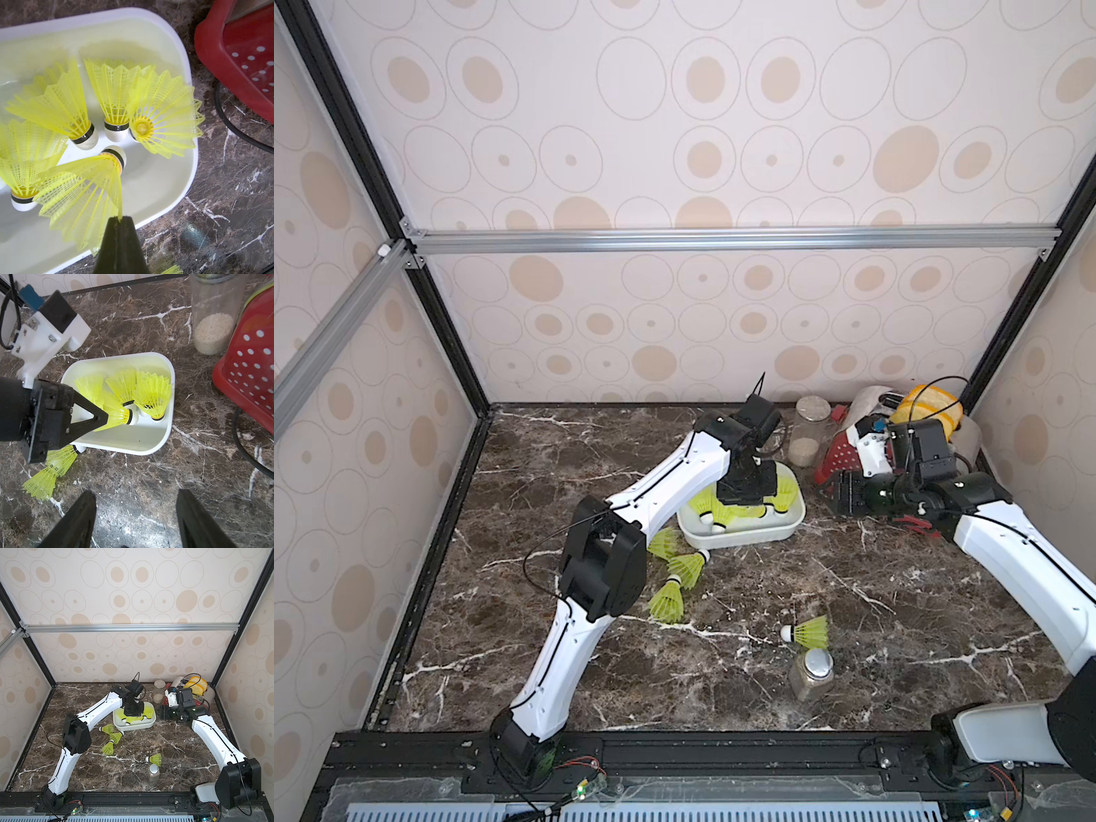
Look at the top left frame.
<question>Camera-to-pixel (x=212, y=100) range (cm)?</question>
<answer>23.9 centimeters</answer>
<question>Tell me how far it is between pixel (x=24, y=154) and the box at pixel (x=158, y=192). Use cm.</question>
<answer>13.1 centimeters</answer>
<question>Can you tell if the box at pixel (x=158, y=192) is more than 30 centimeters away from the camera? True or false?</question>
<answer>false</answer>
<question>Pixel (x=24, y=154) — depth (cm)?</question>
<answer>12.2 centimeters</answer>
<question>I'd like the distance from the camera to pixel (x=25, y=8). Use cm.</question>
<answer>12.6 centimeters</answer>
<question>Is pixel (x=200, y=86) at a shallower depth than pixel (x=264, y=19)? True or false?</question>
<answer>false</answer>
<question>How much distance separates the camera from pixel (x=164, y=230) (cm)?</question>
<answer>25.5 centimeters</answer>
<question>What is the distance between the camera and pixel (x=166, y=202) (cm)?</question>
<answer>15.5 centimeters</answer>
